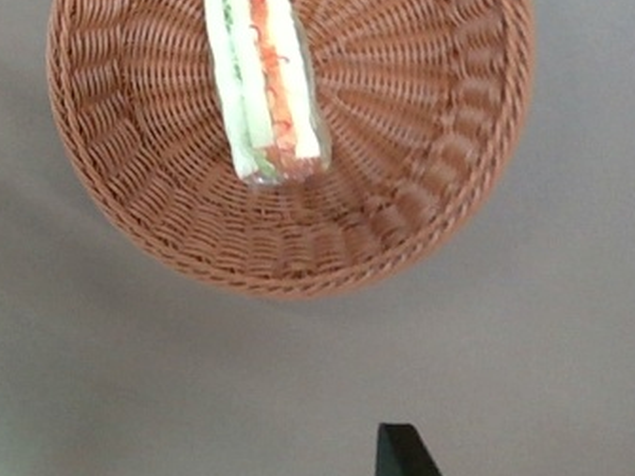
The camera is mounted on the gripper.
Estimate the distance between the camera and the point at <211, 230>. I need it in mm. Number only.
501
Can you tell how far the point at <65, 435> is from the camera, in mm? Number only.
583
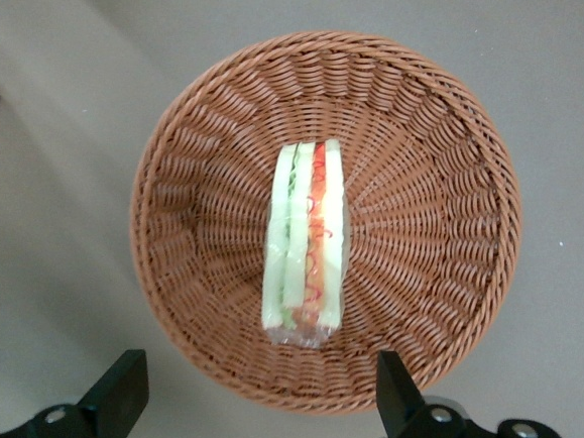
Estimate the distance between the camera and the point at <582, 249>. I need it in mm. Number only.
335
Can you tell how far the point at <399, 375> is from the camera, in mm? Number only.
123
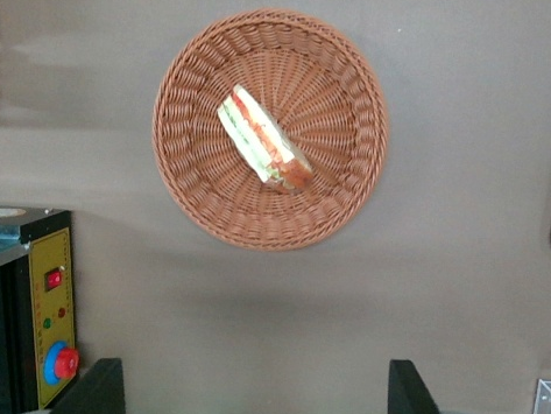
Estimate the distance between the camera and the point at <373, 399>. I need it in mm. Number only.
667
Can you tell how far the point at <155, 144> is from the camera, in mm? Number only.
577
